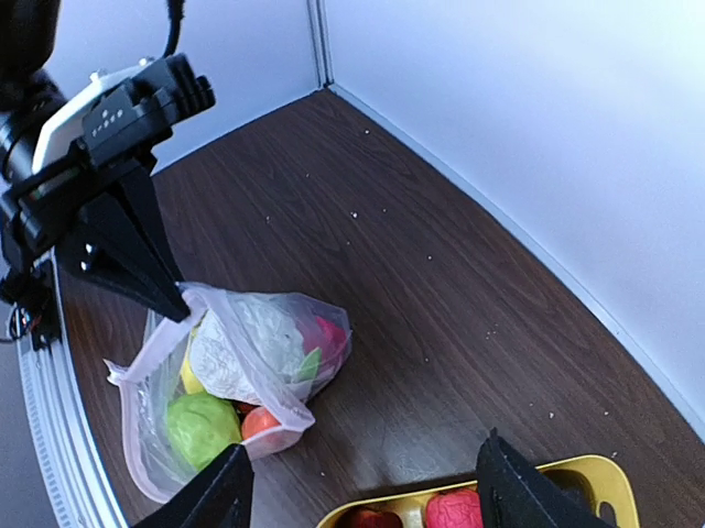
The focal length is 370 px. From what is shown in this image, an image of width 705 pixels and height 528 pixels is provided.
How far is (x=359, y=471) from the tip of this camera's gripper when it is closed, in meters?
0.35

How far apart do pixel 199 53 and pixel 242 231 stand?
15.24 inches

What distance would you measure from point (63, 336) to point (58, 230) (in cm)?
53.4

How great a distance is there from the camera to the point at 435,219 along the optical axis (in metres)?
0.58

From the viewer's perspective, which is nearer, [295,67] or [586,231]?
[586,231]

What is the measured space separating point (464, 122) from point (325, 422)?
19.36 inches

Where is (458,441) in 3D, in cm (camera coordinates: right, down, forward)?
(12.0, 21.5, 40.0)

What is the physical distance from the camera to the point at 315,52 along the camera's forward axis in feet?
2.54

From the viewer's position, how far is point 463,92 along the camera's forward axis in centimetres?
52.7

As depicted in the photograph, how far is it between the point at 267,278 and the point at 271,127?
369 mm

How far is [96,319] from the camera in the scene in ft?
1.66

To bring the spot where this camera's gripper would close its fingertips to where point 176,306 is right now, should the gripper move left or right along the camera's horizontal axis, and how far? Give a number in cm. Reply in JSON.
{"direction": "left", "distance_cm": 9.5}

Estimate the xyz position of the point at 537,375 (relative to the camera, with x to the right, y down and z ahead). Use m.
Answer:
(0.234, 0.149, 0.436)

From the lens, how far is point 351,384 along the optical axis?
44.7 cm

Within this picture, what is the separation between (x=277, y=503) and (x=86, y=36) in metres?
0.78

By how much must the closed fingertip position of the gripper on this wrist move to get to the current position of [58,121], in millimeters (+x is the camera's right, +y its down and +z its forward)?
(-126, -113, 21)

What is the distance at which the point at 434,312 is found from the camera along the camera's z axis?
495 mm

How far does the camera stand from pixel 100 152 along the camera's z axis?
0.11m

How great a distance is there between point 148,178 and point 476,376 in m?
0.42

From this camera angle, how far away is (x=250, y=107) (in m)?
0.78

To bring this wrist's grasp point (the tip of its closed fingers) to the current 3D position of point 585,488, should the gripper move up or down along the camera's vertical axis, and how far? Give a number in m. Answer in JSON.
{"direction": "down", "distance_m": 0.185}

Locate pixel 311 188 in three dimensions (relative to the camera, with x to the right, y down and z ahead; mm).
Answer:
(-80, -125, 628)

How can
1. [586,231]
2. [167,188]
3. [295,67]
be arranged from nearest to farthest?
[586,231]
[167,188]
[295,67]

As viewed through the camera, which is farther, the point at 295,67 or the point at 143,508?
the point at 295,67

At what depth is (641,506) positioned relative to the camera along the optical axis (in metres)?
0.32

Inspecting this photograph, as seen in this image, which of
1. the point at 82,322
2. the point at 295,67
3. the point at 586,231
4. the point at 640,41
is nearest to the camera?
the point at 640,41

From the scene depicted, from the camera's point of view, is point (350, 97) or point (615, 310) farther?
point (350, 97)
